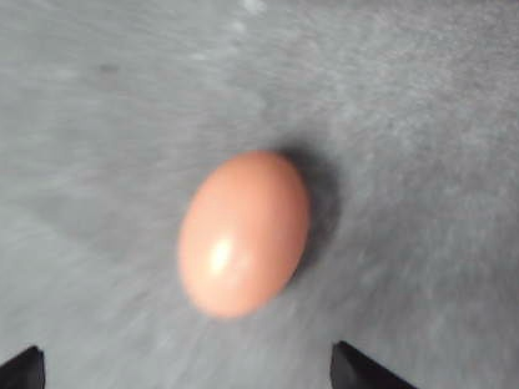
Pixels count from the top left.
### need width of the egg near (243,235)
[cm]
4.4 cm

### i need the depth for the egg near (243,235)
[cm]
18.7 cm

